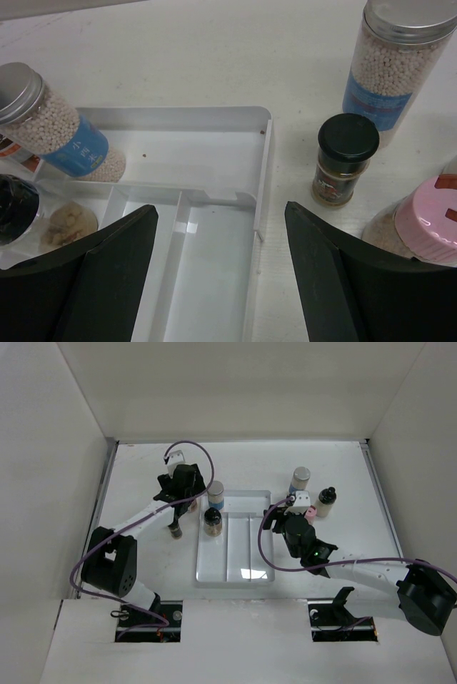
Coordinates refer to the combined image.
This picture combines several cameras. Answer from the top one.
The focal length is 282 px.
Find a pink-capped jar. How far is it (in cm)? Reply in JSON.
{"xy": [432, 217], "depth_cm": 15.9}
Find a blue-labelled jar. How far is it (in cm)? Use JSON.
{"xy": [60, 131], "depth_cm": 25.5}
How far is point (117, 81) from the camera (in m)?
0.431
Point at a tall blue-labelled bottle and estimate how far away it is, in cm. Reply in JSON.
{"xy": [389, 64], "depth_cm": 19.9}
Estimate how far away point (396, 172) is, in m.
0.282
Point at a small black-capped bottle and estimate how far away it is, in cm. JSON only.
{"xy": [344, 160], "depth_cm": 19.1}
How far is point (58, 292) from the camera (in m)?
0.065
